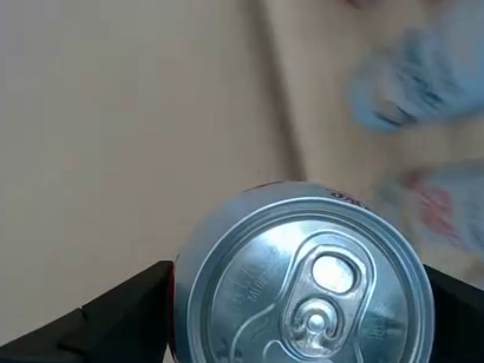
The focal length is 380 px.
The canned beverage seen at [301, 309] has a depth from the camera of 83 millimeters.
